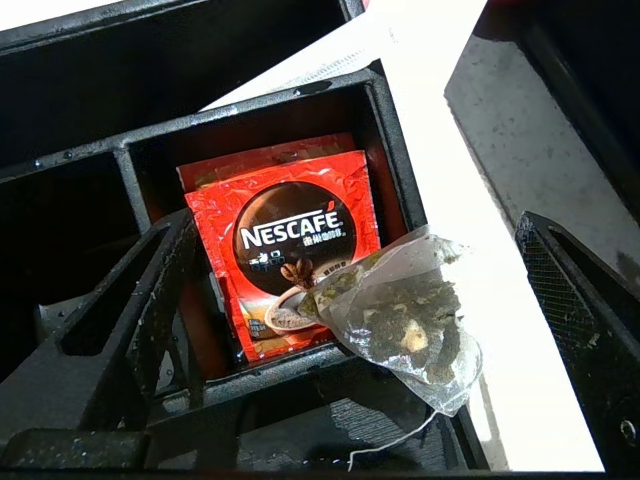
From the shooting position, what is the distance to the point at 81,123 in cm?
15.9

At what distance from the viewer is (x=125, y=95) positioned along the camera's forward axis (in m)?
0.155

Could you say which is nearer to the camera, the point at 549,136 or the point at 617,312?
the point at 617,312

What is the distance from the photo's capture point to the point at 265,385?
129mm

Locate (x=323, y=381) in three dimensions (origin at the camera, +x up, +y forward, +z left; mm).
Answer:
(-60, 185, -1)

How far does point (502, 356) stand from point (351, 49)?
14.9 centimetres

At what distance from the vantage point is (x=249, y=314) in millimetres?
165

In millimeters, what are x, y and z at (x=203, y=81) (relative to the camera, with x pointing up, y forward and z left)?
(58, 160, 43)

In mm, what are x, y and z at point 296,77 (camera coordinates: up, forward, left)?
(51, 137, 8)

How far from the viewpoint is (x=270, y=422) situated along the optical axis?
0.180m

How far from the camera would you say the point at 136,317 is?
0.081m

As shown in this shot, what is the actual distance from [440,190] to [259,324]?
4.23 inches

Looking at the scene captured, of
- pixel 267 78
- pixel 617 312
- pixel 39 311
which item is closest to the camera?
pixel 617 312

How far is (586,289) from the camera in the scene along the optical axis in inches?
3.33

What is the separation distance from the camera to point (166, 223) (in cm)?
10.9

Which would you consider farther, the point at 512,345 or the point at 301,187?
the point at 512,345

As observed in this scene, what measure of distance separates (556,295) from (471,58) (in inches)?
6.56

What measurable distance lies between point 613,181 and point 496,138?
60 mm

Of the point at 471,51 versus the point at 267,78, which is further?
the point at 471,51

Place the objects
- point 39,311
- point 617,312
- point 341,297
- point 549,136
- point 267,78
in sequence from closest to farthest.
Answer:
point 617,312 → point 341,297 → point 267,78 → point 39,311 → point 549,136

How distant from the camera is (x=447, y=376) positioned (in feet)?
0.366

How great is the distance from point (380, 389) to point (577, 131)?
0.526 feet

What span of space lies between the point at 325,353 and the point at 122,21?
117 millimetres
